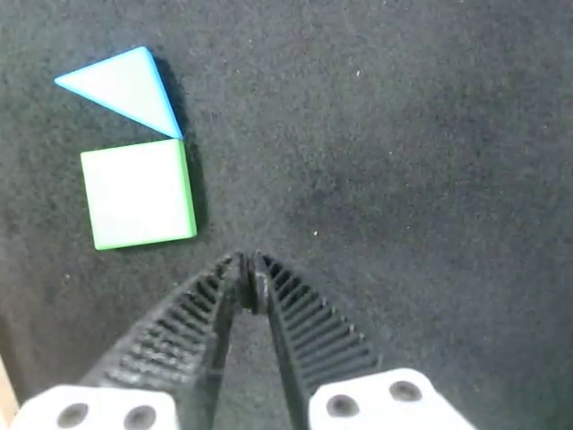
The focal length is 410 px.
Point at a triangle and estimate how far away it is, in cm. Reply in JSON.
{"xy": [122, 85], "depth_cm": 14.1}
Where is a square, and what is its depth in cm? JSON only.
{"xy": [139, 193], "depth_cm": 14.3}
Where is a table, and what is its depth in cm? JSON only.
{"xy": [403, 135], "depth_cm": 14.6}
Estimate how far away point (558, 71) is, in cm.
14.3
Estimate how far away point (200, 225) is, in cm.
15.1
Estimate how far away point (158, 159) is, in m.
0.142
